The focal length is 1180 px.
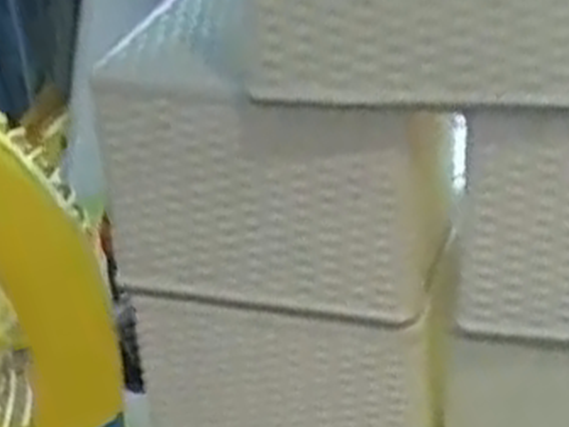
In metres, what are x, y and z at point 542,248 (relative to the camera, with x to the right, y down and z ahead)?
(0.088, 0.012, 0.400)

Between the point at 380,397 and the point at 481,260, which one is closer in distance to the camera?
the point at 481,260

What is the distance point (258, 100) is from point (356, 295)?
3.30 inches

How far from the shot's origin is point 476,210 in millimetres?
388

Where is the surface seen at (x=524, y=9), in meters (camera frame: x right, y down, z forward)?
(0.071, -0.060, 0.347)

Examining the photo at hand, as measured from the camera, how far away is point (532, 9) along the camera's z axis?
1.140 feet

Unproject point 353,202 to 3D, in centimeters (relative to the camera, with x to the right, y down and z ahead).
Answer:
(2.4, -0.4, 40.6)

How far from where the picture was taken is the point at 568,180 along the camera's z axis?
1.237 ft

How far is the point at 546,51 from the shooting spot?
353mm

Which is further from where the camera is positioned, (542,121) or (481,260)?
(481,260)

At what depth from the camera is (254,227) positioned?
1.387 feet

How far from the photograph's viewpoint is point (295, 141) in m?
0.396

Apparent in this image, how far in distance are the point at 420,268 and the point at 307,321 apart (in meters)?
0.050

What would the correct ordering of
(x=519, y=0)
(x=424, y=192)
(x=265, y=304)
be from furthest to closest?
1. (x=265, y=304)
2. (x=424, y=192)
3. (x=519, y=0)

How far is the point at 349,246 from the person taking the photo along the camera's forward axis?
0.416 meters

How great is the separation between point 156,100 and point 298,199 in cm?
5.9

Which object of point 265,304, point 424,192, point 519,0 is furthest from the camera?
point 265,304

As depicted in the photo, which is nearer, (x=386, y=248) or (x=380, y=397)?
(x=386, y=248)

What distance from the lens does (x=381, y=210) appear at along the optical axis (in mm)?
399

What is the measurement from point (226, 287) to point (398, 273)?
0.068 meters

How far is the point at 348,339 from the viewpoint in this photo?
437 mm

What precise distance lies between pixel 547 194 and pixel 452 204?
31mm

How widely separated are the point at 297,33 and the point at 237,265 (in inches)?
3.98
